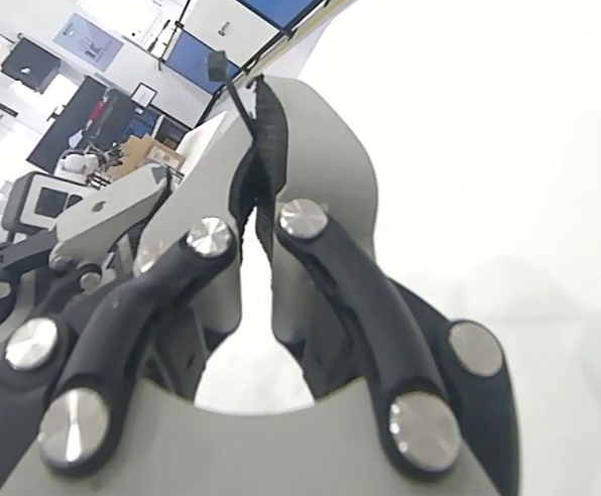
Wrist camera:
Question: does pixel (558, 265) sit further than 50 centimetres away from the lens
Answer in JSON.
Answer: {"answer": false}

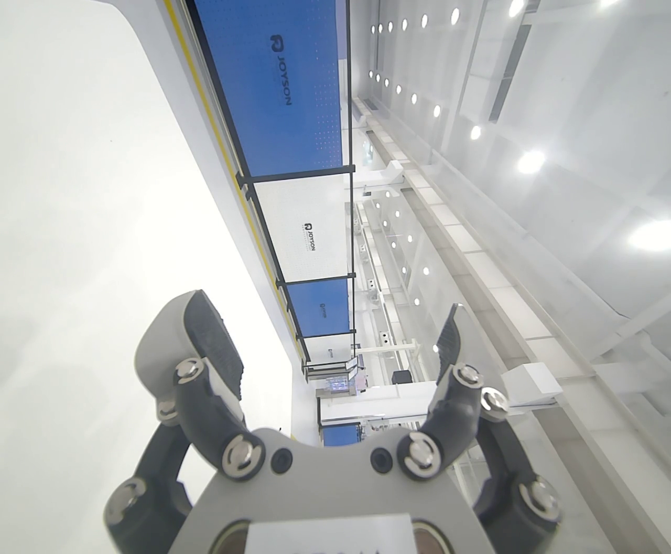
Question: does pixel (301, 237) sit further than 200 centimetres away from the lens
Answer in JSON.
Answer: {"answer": true}

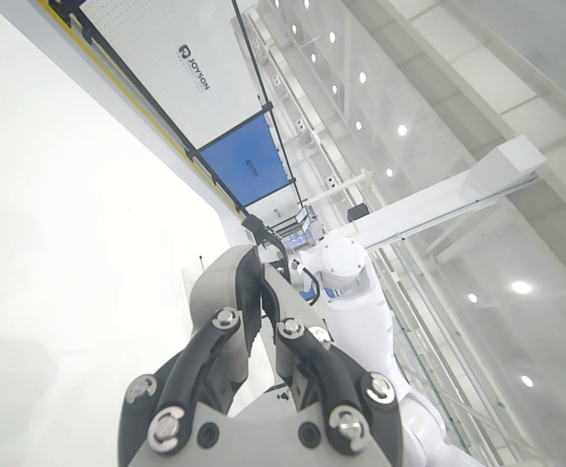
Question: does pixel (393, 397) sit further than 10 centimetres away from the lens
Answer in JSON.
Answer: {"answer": false}

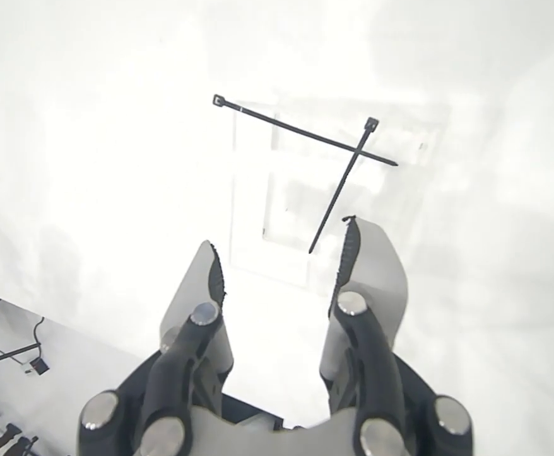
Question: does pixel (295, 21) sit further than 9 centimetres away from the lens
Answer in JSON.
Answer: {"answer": true}

